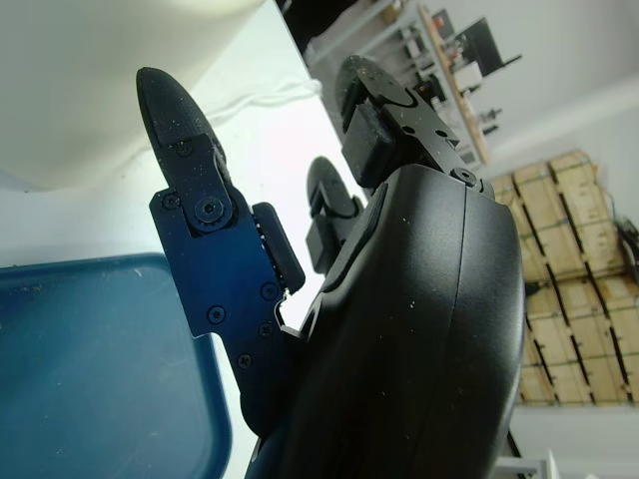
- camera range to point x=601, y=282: 1.99 m
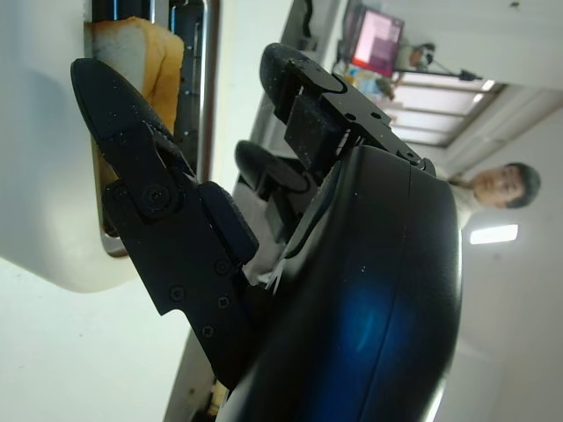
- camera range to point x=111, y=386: 0.37 m
